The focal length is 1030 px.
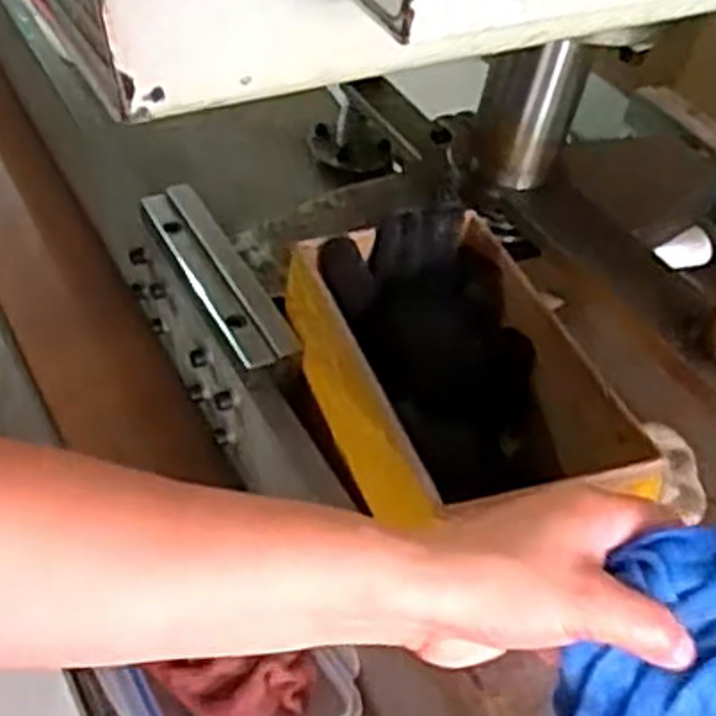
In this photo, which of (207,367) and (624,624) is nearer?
(624,624)

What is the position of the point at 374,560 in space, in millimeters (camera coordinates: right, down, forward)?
(5, 74, 392)

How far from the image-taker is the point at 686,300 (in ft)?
2.246

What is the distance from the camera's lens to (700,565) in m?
0.423

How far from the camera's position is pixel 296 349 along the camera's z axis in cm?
62.9

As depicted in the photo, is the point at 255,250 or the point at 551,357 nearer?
the point at 551,357

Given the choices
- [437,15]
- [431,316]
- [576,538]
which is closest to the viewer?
[437,15]

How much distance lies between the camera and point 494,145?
2.348ft

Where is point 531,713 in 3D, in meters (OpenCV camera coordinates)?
(0.090, 0.188, 0.588)

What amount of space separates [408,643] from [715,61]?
150.2 centimetres

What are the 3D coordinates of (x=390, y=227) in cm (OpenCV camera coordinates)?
(1.9, -8.1, 63.5)

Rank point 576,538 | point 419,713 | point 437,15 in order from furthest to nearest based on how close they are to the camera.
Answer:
point 419,713
point 576,538
point 437,15

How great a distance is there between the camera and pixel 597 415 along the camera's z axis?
2.044 ft

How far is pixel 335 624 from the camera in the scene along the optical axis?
0.403 metres

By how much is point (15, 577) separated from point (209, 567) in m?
0.071

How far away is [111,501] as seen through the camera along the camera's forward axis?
387 mm

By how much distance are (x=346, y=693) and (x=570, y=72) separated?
0.405 metres

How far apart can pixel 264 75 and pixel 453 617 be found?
8.89 inches

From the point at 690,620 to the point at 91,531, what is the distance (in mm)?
229

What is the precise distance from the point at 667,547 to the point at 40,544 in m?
0.241

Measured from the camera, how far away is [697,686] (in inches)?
16.64

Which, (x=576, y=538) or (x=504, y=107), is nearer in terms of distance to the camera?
(x=576, y=538)

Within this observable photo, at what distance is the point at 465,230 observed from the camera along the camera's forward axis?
668 mm
